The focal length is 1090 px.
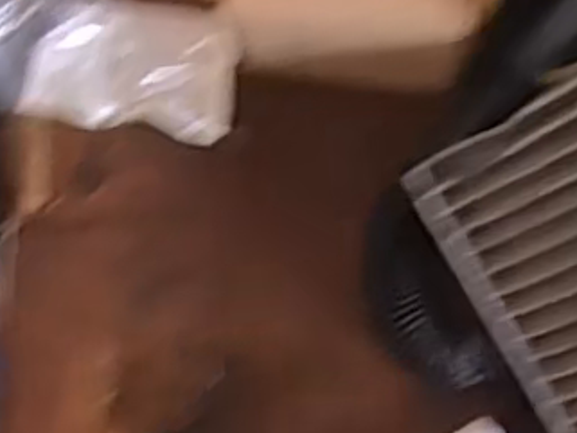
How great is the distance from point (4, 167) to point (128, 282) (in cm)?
8.7

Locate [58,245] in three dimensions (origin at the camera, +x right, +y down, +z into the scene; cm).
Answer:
(-11.9, 1.5, 55.8)

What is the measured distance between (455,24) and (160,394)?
0.234m

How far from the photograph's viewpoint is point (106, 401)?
0.556 metres

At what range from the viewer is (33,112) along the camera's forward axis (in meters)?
0.555

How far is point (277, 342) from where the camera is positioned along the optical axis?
1.839ft

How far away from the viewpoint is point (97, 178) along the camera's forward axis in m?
0.562

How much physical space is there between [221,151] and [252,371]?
11.4 cm

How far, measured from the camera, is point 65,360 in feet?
1.819

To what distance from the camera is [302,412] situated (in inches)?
21.75

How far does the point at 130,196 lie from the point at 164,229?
0.080 feet

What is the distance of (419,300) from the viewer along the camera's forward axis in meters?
0.542

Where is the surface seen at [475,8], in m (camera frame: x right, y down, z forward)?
(0.078, -0.086, 0.479)

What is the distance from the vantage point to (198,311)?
0.566 meters

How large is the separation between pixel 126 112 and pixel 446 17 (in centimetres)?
17.0

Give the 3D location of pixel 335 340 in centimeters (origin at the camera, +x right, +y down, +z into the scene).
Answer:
(2.4, 6.3, 55.5)

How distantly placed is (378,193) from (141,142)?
12.4 centimetres

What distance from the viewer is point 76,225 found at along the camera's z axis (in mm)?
560
